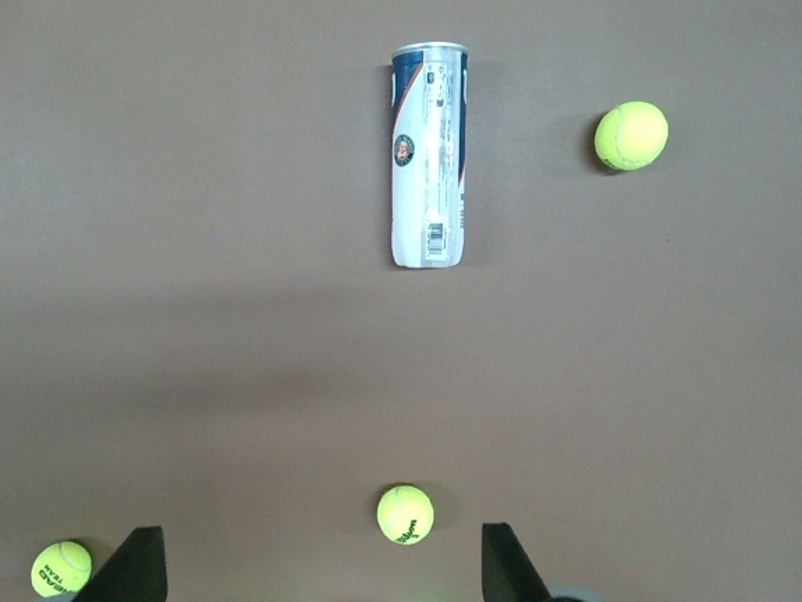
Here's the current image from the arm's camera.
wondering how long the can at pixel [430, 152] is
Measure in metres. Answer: 0.213 m
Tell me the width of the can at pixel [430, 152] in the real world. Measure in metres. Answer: 0.074 m
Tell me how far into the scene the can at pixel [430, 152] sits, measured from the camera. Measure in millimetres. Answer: 525 mm
